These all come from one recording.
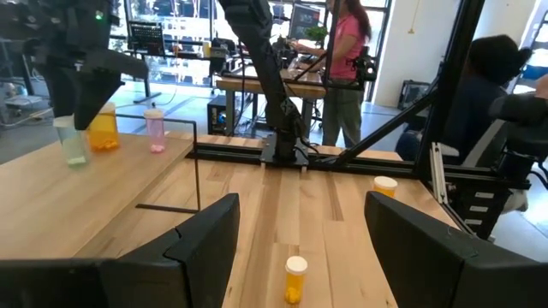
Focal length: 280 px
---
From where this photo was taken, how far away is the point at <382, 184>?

I'd estimate 56.6 centimeters.

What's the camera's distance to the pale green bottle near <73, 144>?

That's 35.1 centimeters.

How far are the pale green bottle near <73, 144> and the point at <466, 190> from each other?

Estimated: 87.7 centimeters.

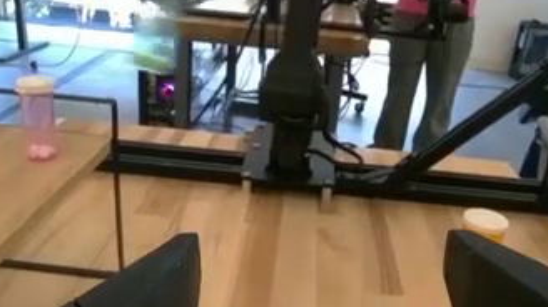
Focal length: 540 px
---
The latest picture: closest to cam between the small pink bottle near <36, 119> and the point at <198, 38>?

I'd say the small pink bottle near <36, 119>.

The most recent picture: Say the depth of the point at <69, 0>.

The depth is 439.1 centimeters.

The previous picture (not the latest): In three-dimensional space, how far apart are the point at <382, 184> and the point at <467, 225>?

It's about 40.8 centimeters.

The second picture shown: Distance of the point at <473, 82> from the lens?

About 490.4 centimeters.

